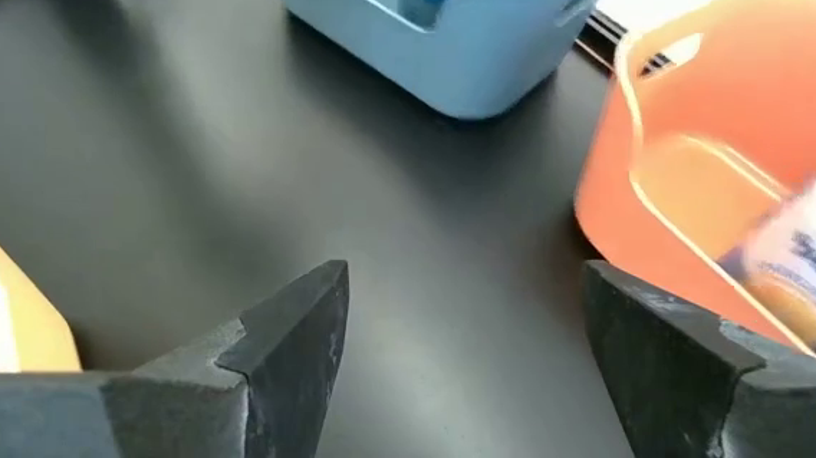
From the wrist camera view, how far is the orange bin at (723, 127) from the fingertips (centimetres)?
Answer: 31.9 centimetres
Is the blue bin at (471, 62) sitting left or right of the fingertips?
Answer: right
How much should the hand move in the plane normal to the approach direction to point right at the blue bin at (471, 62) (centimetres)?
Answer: 2.2 centimetres to the right; 3.5 centimetres up
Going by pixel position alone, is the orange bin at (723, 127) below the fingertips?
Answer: no
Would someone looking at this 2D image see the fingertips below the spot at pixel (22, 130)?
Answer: yes
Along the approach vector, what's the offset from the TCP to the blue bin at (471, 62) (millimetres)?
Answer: 212 millimetres
